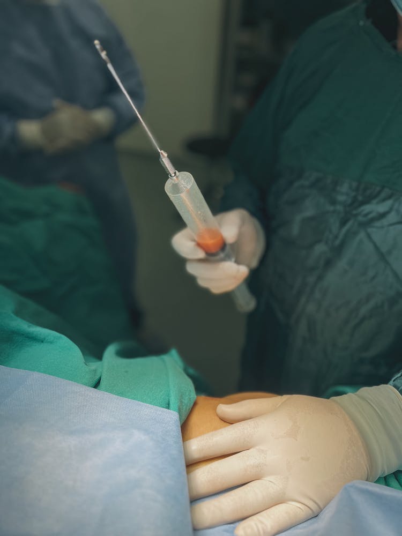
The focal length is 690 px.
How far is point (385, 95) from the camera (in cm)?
92.9
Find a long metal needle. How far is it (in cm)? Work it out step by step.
Pixel: (115, 75)
Endpoints: (95, 40), (175, 177)
Apparent span = sqrt((175 - 95)**2 + (177 - 40)**2) = 159 px
Actual span ~ 20.0 cm
Distance from the camera = focal length * actual span / apparent span = 690 * 20.0 / 159 = 86.8 cm
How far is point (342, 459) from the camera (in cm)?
78.8
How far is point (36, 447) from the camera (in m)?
0.73
